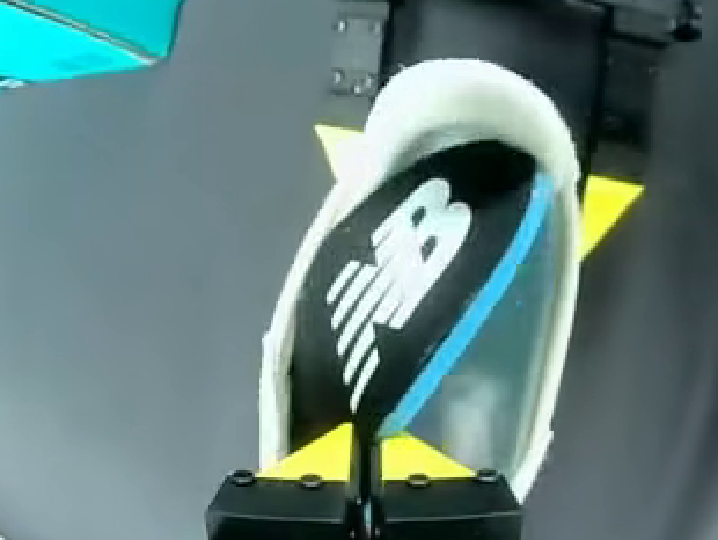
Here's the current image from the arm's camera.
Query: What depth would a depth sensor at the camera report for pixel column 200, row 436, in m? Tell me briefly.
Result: Around 0.260 m.
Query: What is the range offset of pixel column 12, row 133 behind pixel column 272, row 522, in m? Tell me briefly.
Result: Roughly 0.218 m farther from the camera.
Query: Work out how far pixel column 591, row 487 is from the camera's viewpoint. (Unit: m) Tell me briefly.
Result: 0.199 m.
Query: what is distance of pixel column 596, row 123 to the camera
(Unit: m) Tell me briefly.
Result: 0.145 m.
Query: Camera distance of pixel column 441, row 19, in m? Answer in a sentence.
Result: Its depth is about 0.204 m.
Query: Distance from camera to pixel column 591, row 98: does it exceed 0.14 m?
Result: Yes.
